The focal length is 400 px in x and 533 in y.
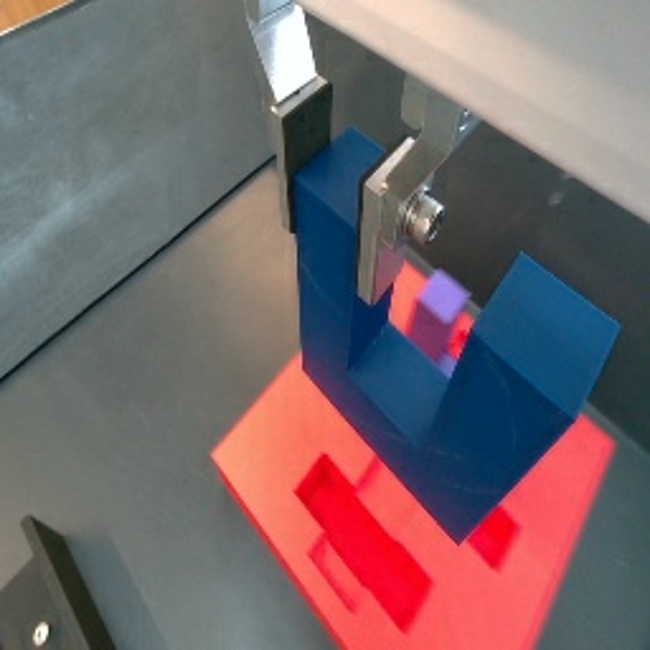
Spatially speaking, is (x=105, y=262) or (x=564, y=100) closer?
(x=564, y=100)

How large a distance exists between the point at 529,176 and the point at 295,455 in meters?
0.283

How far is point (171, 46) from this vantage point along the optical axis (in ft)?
1.554

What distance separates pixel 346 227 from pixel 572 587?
332mm

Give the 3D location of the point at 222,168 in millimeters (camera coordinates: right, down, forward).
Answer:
(-122, -149, 504)

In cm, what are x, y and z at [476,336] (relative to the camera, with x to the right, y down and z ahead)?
(4.6, 0.3, 11.4)

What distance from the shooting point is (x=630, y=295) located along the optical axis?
33.9cm

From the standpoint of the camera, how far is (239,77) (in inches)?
20.35

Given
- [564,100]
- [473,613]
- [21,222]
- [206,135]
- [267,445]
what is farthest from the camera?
[206,135]

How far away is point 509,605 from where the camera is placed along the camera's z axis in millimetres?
267

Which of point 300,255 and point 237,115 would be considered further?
point 237,115

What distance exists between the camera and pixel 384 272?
0.445 ft

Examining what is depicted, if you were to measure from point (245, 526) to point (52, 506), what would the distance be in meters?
0.171

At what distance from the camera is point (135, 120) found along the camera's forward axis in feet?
1.486

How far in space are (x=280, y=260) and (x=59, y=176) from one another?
0.797 ft

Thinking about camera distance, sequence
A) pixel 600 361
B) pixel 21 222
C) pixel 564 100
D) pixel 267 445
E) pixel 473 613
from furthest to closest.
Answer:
pixel 21 222
pixel 267 445
pixel 473 613
pixel 600 361
pixel 564 100

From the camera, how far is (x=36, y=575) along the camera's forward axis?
0.314m

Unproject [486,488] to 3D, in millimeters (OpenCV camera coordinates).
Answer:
(61, 45, 144)

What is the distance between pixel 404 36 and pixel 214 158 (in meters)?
0.464

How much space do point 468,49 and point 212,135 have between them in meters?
0.481

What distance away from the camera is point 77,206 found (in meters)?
0.423

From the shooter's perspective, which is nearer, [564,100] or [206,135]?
[564,100]

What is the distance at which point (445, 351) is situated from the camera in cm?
36.2
